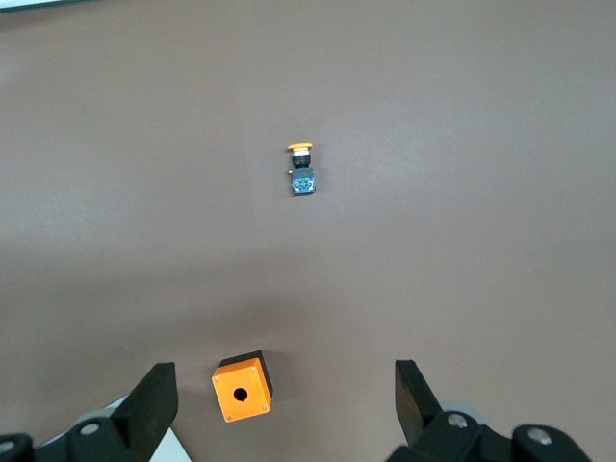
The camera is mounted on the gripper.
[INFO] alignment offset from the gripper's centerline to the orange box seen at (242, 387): 9.0 cm left, then 22.2 cm down.
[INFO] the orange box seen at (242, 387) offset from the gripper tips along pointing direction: 37.9 cm.
